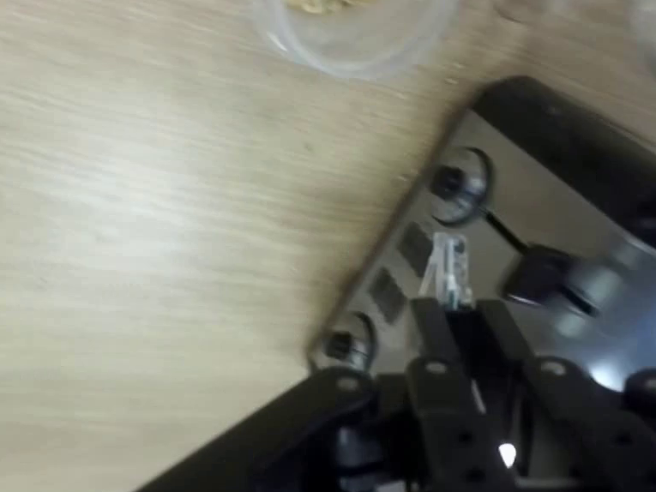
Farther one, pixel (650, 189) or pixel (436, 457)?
pixel (650, 189)

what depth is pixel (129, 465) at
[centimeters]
49.2 cm

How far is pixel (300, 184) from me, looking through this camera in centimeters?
40.0 cm

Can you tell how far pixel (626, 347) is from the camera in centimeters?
31.7 cm

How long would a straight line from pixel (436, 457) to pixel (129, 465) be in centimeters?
45.8 cm

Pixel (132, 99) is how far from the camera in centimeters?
33.3 cm

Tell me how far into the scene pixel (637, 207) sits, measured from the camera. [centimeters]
31.7 cm

